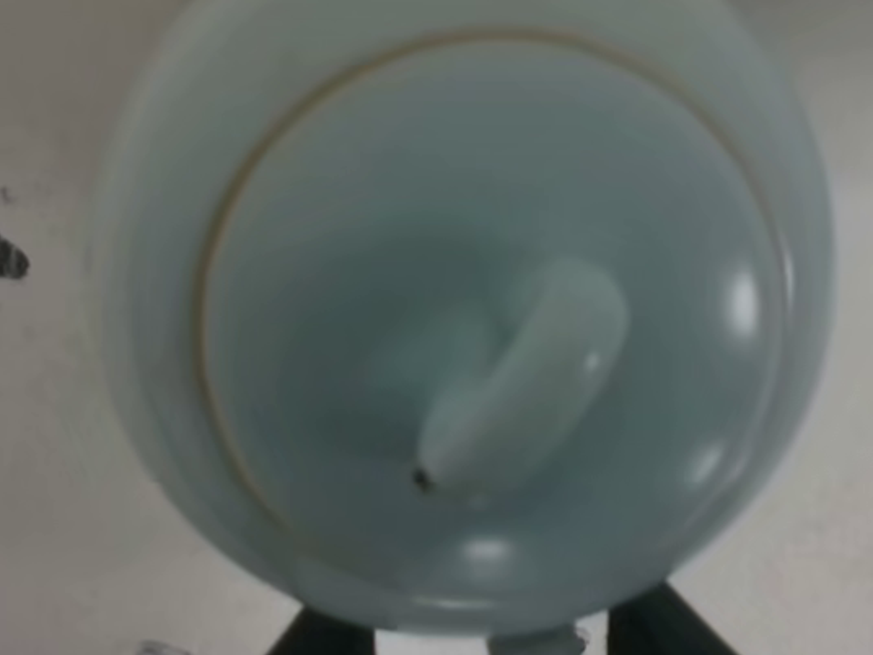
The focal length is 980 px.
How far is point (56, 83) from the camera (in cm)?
13.6
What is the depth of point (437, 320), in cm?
7.4
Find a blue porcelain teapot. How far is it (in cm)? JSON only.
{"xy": [476, 285], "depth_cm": 7.4}
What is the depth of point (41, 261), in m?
0.143
